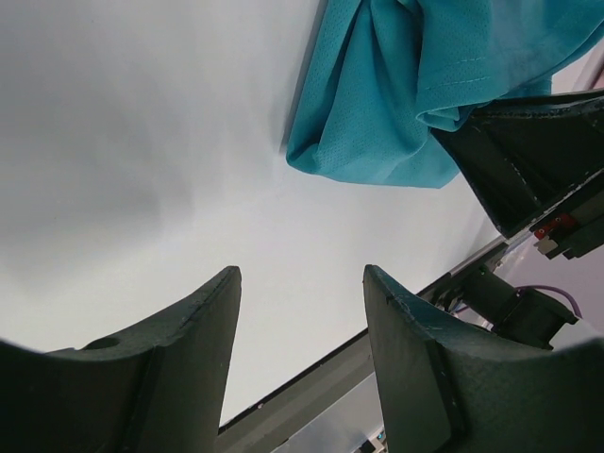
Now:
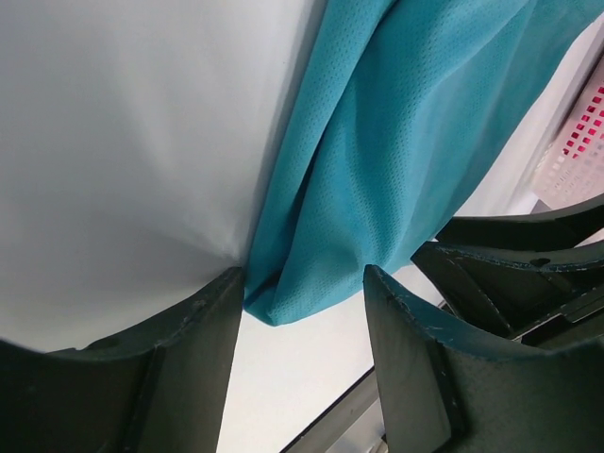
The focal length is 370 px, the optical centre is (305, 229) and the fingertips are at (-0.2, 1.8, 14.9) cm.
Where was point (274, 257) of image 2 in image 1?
[320, 111]
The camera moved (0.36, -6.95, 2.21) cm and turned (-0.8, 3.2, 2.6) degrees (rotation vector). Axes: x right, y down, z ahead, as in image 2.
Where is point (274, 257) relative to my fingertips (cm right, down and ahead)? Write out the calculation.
In image 1: (320, 111)
Lens distortion: small
Corrected for the turn = (320, 111) rotated by (0.8, -3.2, -2.6) degrees = (294, 105)
Disparity in y = 105 - 257 = -152 px
Pixels from centre = 105 - 229 = -124 px
Depth = (focal length · move down - pixels from centre · move ahead) / disparity = (370 · (-6.95) - (-124) · 2.21) / (-152) = (-2571.5 - (-274.04)) / (-152) = -2297.46 / (-152) = 15.1 cm
Right of the camera = (x - centre x) · depth / focal length = (274 - 305) · 15.1 / 370 = -1.3 cm
Down from the camera = (y - centre y) · depth / focal length = (257 - 229) · 15.1 / 370 = 1.1 cm
From the fingertips = (right, down, depth) - fingertips = (-1.3, 1.1, 15.1) - (-0.2, 1.8, 14.9) = (-1.1, -0.7, 0.2) cm
Between the fingers? maybe
